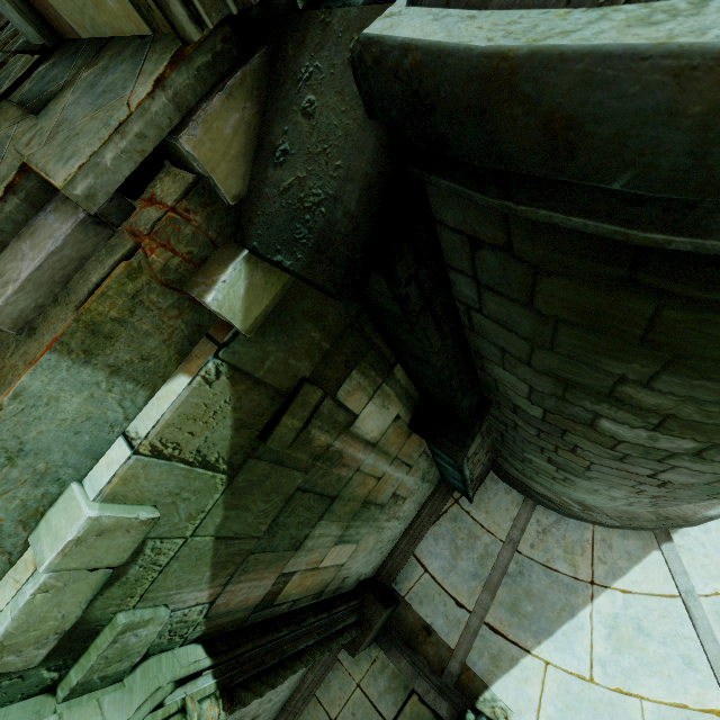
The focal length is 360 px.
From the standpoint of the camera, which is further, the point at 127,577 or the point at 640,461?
the point at 640,461

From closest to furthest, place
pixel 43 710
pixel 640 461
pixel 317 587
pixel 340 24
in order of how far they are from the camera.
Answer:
1. pixel 340 24
2. pixel 43 710
3. pixel 640 461
4. pixel 317 587

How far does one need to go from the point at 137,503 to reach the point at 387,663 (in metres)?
7.21

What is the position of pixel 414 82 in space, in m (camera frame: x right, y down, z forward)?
(0.16, -0.81, 1.05)

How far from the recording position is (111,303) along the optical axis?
174 cm

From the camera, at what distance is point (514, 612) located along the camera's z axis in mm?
6672

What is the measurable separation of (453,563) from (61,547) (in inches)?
284

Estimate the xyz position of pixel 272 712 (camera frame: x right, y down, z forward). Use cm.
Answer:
(-166, 671, 685)

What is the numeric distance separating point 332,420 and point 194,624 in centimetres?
228

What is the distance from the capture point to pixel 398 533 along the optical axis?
7469 millimetres

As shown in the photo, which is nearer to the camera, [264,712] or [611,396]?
[611,396]

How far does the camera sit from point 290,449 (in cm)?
315

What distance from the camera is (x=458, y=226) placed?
1824mm

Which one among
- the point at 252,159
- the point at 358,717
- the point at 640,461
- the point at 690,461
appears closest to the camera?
the point at 252,159

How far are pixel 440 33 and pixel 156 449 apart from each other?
2.32m

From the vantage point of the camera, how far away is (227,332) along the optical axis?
6.98 feet

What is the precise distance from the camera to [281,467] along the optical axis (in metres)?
3.18

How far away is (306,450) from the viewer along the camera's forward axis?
3348 millimetres

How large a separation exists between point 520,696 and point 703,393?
721 cm

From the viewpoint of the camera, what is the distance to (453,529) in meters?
7.59

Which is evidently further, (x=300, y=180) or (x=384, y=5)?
(x=300, y=180)

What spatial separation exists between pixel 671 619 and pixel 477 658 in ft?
10.7

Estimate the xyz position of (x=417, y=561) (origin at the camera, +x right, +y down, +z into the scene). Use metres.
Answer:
(1.22, 4.26, 7.59)
